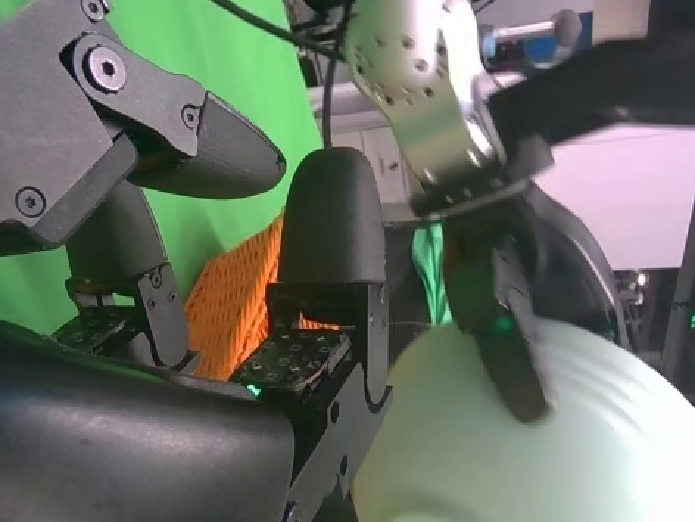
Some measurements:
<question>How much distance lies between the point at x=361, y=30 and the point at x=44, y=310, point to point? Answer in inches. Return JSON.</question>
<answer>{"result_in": 9.2}</answer>
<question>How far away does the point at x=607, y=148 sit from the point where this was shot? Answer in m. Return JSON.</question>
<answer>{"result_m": 2.406}</answer>
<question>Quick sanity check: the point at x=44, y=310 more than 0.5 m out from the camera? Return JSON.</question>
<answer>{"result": false}</answer>
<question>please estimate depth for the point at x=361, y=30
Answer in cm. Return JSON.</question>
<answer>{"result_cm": 30.5}</answer>
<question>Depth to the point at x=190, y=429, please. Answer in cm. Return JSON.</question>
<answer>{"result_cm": 8.4}</answer>
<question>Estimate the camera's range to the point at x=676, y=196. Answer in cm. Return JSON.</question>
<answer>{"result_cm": 251.7}</answer>
